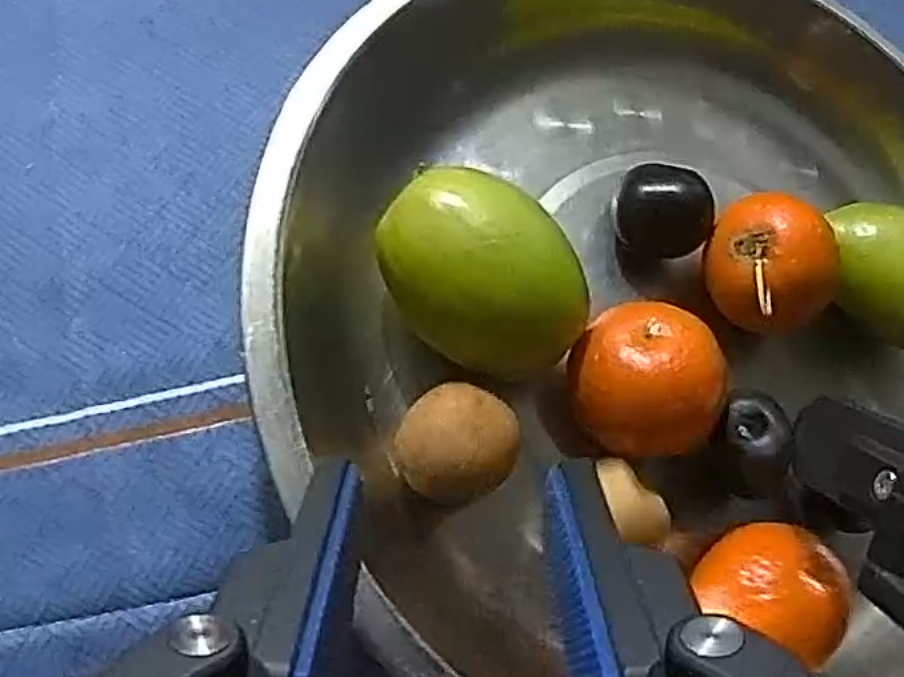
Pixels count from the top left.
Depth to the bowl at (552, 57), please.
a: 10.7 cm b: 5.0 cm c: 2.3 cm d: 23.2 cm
d: 23.2 cm
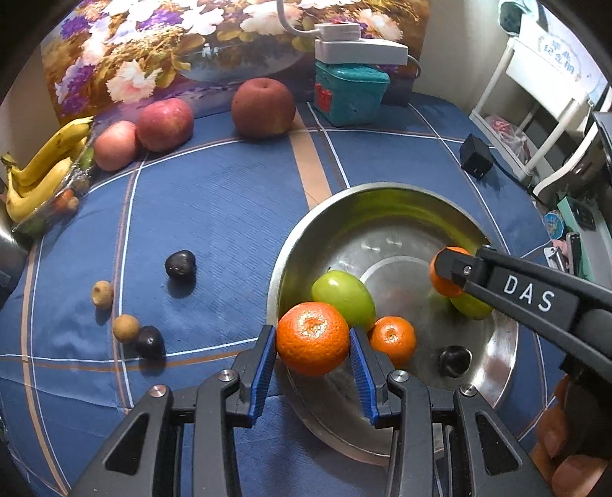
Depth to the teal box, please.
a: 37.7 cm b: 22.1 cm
b: 22.1 cm
